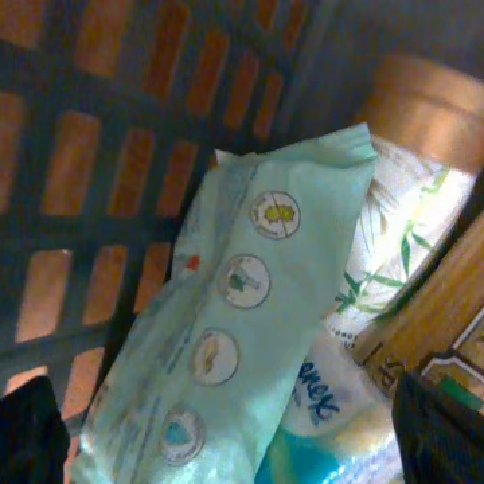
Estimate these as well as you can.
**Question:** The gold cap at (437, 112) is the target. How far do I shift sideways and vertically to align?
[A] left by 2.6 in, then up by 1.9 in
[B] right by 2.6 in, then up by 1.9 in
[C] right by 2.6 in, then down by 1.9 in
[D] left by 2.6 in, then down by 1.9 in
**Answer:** B

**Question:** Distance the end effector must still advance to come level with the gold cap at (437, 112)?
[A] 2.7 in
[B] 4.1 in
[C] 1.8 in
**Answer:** A

